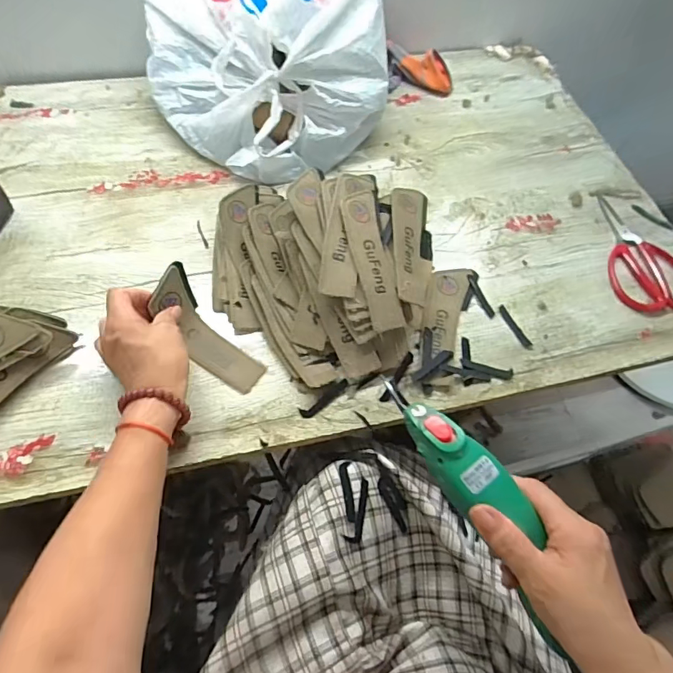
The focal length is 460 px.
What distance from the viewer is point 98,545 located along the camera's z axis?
0.29 meters

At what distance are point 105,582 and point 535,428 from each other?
3.213 feet

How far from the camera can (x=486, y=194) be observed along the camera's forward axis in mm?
628

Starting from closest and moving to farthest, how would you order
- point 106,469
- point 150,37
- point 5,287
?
point 106,469
point 5,287
point 150,37

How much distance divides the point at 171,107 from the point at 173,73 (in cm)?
4.4

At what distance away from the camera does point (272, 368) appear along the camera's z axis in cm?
47.0

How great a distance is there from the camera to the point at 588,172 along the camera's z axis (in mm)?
661

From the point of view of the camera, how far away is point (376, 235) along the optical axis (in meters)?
0.48

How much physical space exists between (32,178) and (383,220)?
455 millimetres

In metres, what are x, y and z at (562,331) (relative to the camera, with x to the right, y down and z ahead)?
(0.255, -0.005, 0.521)

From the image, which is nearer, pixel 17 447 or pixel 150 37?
pixel 17 447

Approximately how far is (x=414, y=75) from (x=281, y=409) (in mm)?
588

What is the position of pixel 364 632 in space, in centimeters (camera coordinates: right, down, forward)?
(2.3, 24.6, 38.4)

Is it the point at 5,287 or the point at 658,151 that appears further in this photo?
the point at 658,151

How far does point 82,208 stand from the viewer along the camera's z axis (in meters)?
0.56

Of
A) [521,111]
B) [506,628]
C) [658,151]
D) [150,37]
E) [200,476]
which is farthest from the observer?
[658,151]

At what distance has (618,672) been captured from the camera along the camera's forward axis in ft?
0.87

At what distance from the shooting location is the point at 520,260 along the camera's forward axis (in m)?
0.57

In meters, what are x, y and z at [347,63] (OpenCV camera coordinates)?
(0.014, -0.341, 0.575)

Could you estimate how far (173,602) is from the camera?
0.79 m

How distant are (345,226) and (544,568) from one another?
1.101 feet

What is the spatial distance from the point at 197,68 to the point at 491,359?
519 millimetres

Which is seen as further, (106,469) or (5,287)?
(5,287)
